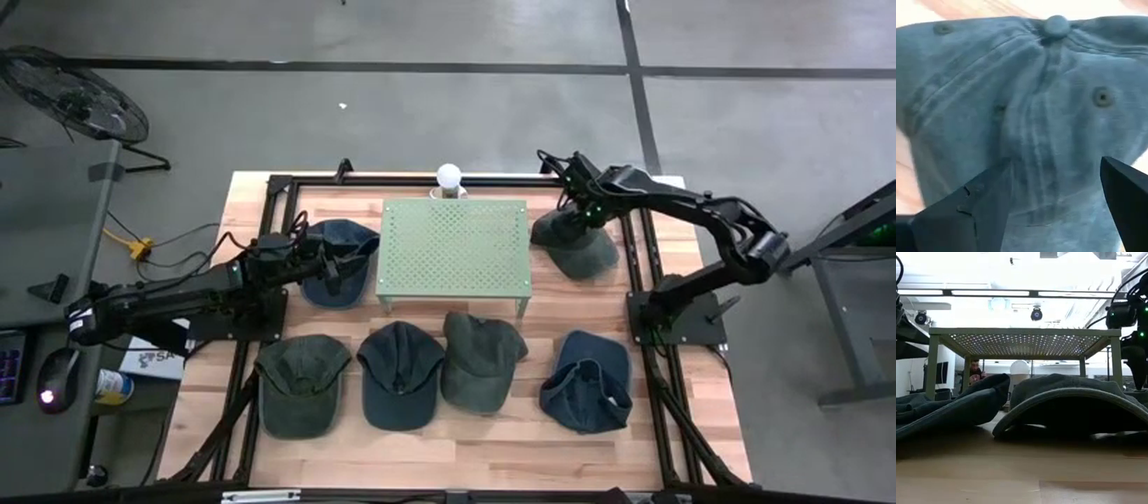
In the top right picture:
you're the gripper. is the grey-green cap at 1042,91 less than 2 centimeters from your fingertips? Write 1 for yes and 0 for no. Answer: 0
